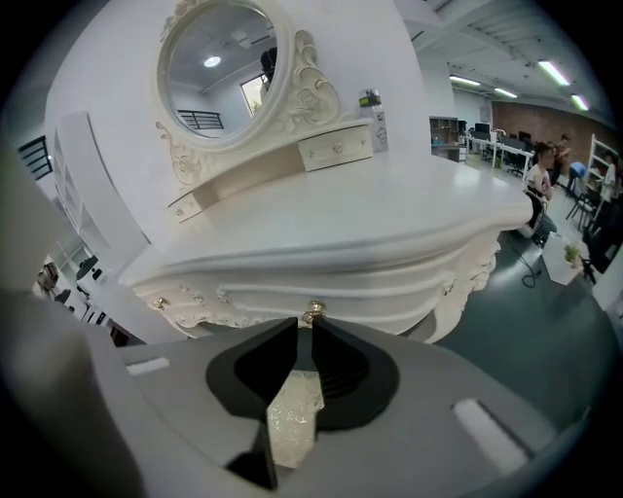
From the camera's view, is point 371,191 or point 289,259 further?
point 371,191

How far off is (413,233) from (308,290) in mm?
107

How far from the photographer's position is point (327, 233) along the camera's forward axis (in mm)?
116

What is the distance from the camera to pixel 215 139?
37.8cm

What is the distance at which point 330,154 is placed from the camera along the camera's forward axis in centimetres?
30.2

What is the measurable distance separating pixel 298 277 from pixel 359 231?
70mm

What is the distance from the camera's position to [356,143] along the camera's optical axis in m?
0.282

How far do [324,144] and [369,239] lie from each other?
29.6 cm

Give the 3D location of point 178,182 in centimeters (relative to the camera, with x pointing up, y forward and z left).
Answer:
(26.8, 46.0, 53.4)

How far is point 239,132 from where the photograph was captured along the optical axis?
1.193 ft

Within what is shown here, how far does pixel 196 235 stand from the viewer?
24.4 centimetres

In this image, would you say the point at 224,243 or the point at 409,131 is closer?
the point at 224,243

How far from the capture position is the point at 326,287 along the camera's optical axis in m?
0.139

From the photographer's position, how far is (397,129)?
1.066 ft

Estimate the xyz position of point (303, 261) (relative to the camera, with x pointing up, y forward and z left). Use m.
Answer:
(-0.011, 0.113, 0.004)

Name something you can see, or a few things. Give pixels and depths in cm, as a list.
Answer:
- drawer [331,285]: 13.6 cm

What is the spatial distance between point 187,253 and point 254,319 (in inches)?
6.17

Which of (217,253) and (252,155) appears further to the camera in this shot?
(252,155)
